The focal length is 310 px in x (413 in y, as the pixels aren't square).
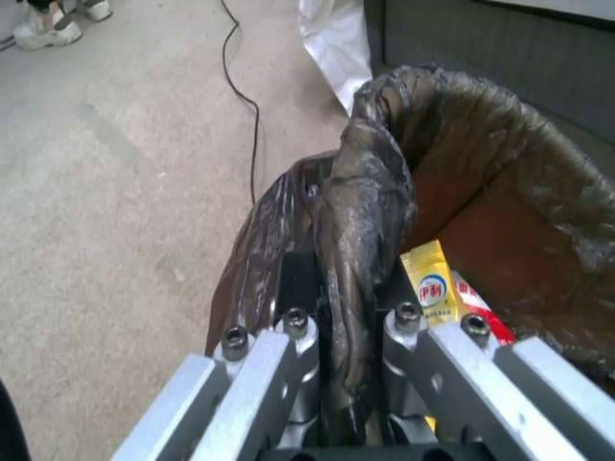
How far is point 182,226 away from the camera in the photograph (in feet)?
2.312

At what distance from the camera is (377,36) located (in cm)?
87.0

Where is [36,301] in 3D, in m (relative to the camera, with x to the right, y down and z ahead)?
(-0.558, 0.105, 0.635)

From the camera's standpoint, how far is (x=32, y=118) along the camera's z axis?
3.301ft

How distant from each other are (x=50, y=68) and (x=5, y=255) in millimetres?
757

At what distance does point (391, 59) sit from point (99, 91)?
97.0 cm

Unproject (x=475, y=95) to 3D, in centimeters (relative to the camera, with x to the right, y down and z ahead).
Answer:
(9.8, -6.0, 17.9)

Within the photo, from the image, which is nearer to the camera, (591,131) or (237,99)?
(591,131)

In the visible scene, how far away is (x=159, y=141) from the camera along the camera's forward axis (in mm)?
879

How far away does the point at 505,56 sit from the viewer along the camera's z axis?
2.486 ft

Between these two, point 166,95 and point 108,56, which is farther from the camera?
point 108,56

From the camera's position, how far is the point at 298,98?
3.019 ft

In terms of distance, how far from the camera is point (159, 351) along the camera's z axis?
0.556m

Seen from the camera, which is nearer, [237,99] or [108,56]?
[237,99]

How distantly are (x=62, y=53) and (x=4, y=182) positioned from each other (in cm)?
61.9

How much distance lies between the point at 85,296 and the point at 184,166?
12.61 inches

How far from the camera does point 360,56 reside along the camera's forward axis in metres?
0.802
